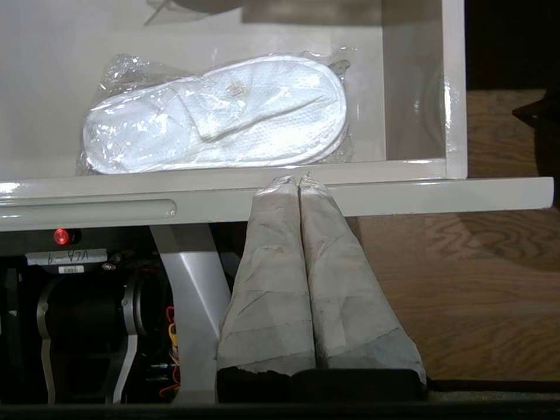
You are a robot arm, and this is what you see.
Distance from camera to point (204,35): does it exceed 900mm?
No.
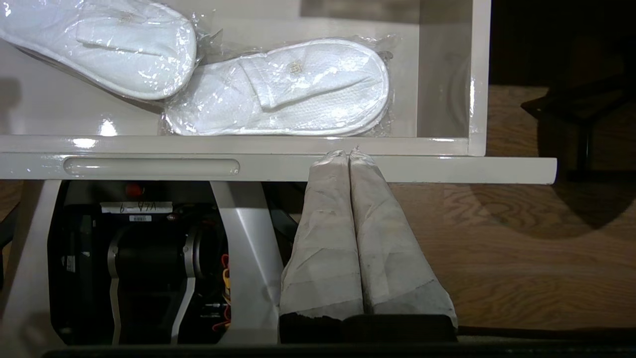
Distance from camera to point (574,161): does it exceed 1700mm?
No.
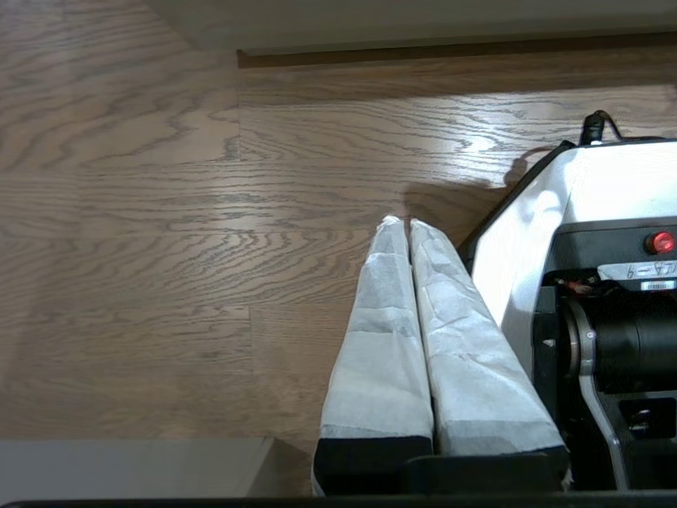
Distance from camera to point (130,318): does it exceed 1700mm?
No.
